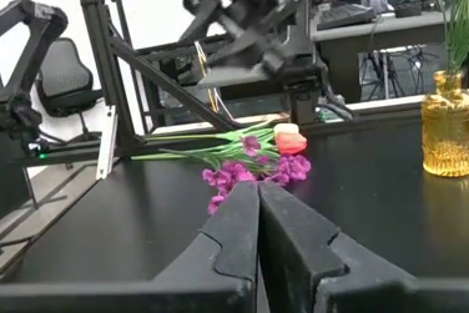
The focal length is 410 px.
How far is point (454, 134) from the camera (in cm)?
50.5
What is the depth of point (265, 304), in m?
0.358
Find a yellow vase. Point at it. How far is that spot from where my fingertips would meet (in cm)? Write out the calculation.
Where the fingertips would meet: at (264, 200), depth ≈ 10.9 cm
Yellow vase: at (448, 105), depth ≈ 50.0 cm
Forward = object depth - fingertip depth = 50.0 - 10.9 = 39.1 cm
Right of the fingertips ≈ 26.5 cm
Down from the fingertips ≈ -5.0 cm
Total distance = √(forward² + right² + down²) = √(39.1² + 26.5² + (-5.0)²) = 47.5 cm
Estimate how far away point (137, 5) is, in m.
3.522
